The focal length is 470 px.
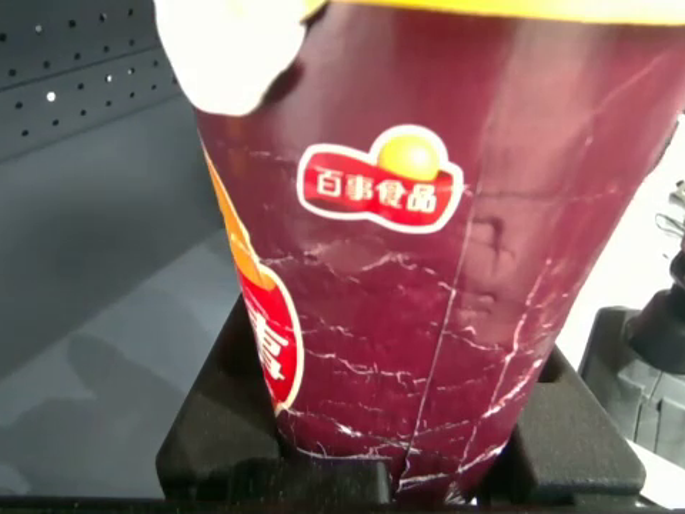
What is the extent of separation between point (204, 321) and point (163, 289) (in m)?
0.038

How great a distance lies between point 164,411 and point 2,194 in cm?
20.4

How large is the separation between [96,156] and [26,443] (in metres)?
0.234

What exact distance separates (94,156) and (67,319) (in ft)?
0.516

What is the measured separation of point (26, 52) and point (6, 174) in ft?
0.293

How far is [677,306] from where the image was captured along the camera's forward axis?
1.534 feet

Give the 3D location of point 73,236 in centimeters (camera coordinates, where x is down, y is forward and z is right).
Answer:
(-1.5, 32.5, -19.0)

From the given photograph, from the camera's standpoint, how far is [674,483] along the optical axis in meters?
0.409

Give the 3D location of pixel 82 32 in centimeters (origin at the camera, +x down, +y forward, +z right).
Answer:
(-16.6, 34.2, -19.3)

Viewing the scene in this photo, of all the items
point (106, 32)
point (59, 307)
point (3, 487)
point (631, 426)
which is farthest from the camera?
point (631, 426)

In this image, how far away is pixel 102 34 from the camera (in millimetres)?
357

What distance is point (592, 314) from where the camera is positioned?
54.7 centimetres

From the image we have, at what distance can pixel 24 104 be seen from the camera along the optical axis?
0.336 m

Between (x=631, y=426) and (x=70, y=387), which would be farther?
(x=631, y=426)

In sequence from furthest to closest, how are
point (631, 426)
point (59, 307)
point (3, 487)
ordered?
1. point (631, 426)
2. point (59, 307)
3. point (3, 487)

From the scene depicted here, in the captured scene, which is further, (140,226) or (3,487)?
(140,226)

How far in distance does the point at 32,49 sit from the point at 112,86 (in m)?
0.076

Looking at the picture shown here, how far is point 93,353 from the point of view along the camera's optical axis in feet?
0.906

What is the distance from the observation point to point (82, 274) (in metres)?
0.308

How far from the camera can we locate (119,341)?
286 mm

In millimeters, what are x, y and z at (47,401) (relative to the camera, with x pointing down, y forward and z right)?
(79, 250, -161)

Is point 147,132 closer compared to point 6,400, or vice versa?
point 6,400

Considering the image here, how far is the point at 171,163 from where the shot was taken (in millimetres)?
403
